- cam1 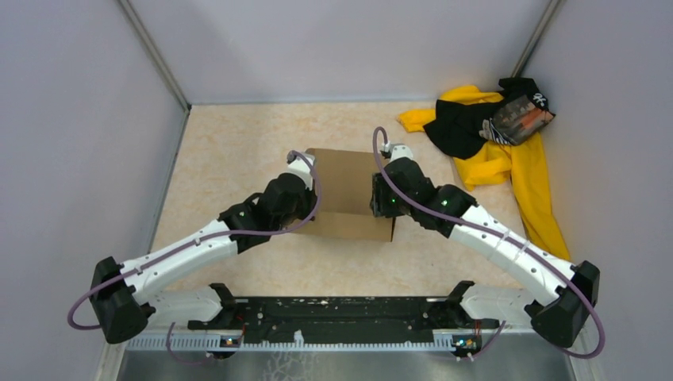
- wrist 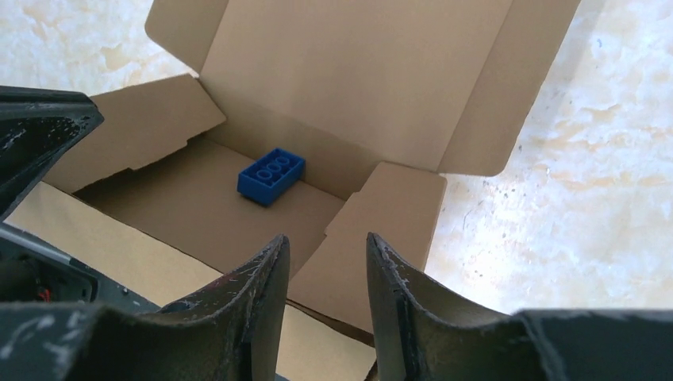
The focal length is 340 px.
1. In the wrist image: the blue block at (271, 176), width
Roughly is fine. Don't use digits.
Four centimetres
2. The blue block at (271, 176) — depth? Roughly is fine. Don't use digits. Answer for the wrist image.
Thirty centimetres
